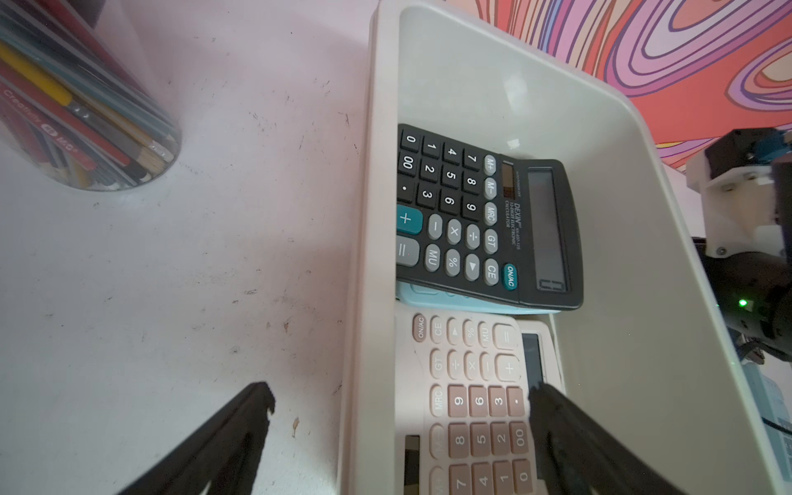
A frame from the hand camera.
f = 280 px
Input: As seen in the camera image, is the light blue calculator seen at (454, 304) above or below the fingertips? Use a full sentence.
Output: In the camera image, the light blue calculator seen at (454, 304) is above the fingertips.
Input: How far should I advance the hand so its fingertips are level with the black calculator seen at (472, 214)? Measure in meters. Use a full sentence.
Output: Projected onto the approach axis, the distance from the fingertips to the black calculator seen at (472, 214) comes to 0.127 meters.
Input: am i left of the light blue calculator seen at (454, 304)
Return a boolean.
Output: true
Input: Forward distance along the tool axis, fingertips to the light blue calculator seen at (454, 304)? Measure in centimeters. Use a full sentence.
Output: The remaining forward travel before the fingers are even with the light blue calculator seen at (454, 304) is 10.4 centimeters.
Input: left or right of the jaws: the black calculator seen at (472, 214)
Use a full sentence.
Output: Relative to the gripper, the black calculator seen at (472, 214) is on the right.
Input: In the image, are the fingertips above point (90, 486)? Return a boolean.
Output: True.
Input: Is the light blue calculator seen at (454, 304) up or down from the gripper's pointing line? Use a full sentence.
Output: For pointing at the light blue calculator seen at (454, 304), the required vertical shift in the gripper frame is down.
